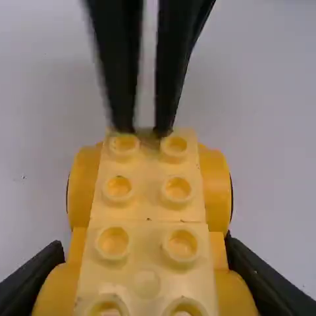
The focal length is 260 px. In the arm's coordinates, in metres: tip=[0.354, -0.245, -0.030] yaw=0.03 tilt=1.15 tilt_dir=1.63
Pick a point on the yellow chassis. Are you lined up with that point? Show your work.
Yellow chassis: at (147, 227)
Going straight down, the gripper lands at: (144, 253)
Offset right in the picture ≈ 0.004 m
Offset up in the picture ≈ -0.005 m, ignoring height (the point only appears above the landing spot because of the viewpoint)
Picture right, in the arm's axes = (cos(yaw), sin(yaw)) = (cos(0.03), sin(0.03)) = (1.000, 0.030)
Picture up, in the arm's axes = (-sin(yaw), cos(yaw)) = (-0.030, 1.000)
Move = offset right × picture right + offset up × picture up = 0.004 × (1.000, 0.030) + (-0.005) × (-0.030, 1.000) = (0.004, -0.005) m
Goal = tip + move = (0.354, -0.245) + (0.004, -0.005) = (0.358, -0.250) m
Length of the move = √(0.004² + (-0.005)²) = 0.006 m
Lined up (within 0.02 m)? 0.006 < 0.02, so yes
